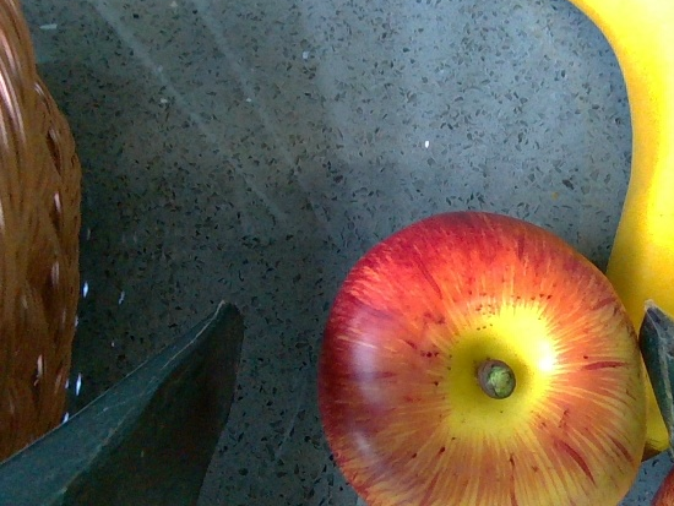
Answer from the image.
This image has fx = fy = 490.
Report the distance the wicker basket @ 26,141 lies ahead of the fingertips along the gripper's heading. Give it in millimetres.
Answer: 16 mm
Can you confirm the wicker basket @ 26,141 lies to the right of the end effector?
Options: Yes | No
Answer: No
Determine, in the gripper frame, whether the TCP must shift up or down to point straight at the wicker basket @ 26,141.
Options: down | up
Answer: up
